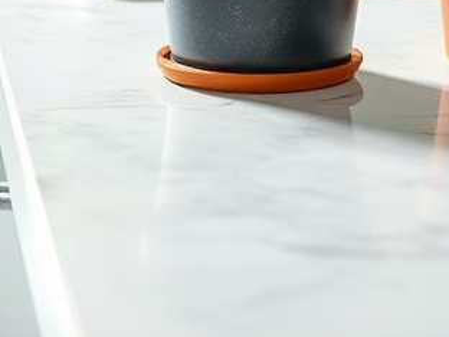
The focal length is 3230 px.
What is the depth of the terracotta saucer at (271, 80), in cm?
164.7
